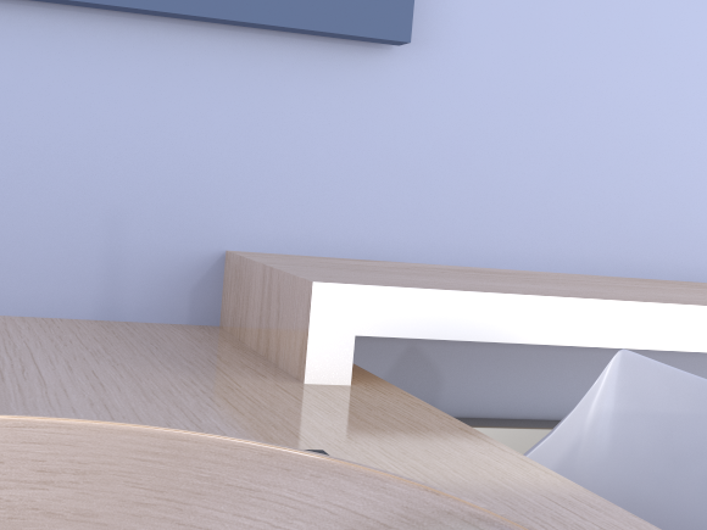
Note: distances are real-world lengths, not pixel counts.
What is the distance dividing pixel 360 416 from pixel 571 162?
0.92 m

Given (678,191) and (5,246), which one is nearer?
(5,246)

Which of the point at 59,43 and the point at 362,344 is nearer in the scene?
the point at 59,43

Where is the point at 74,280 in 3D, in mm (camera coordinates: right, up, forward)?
(-428, -25, 1638)

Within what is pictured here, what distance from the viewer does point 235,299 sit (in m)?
1.63

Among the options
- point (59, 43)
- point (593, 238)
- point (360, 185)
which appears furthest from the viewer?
point (593, 238)

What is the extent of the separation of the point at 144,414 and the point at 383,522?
533 millimetres

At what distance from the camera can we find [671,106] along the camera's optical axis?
1964mm

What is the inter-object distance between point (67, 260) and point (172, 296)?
17cm

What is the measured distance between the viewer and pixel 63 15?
1594 mm

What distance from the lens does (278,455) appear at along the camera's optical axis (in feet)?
2.02

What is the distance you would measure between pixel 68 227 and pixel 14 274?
0.36 feet

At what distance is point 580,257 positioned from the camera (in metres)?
1.93

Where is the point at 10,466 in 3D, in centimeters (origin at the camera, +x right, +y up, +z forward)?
(-19, -11, 59)

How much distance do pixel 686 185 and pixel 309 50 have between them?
0.74 metres

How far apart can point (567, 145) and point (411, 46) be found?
0.33 metres

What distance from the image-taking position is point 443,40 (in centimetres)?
181

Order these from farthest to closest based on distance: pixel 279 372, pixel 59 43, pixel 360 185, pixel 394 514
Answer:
pixel 360 185 → pixel 59 43 → pixel 279 372 → pixel 394 514

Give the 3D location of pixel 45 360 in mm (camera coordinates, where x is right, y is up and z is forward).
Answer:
(-369, -114, 1277)

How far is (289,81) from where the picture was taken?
1724 millimetres

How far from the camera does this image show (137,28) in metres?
1.63

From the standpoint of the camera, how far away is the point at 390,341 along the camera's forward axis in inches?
71.8
